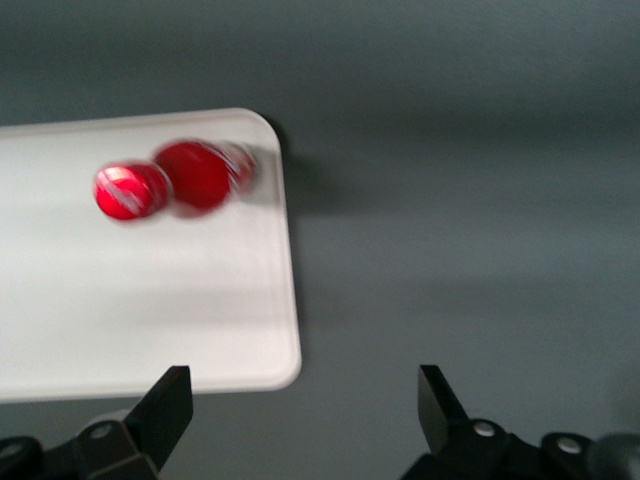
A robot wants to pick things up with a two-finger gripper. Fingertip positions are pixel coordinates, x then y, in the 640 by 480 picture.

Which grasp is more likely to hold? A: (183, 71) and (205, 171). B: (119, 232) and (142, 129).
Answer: B

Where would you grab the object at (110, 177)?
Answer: [[161, 136], [189, 229]]

